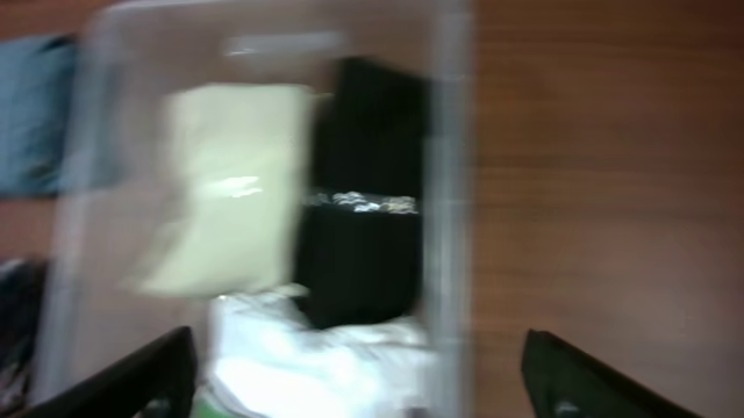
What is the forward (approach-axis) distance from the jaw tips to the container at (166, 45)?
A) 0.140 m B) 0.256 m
B
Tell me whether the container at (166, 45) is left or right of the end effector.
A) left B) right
A
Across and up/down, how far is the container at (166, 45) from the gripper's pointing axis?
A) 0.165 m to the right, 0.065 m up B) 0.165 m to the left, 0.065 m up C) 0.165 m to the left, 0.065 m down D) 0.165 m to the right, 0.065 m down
B
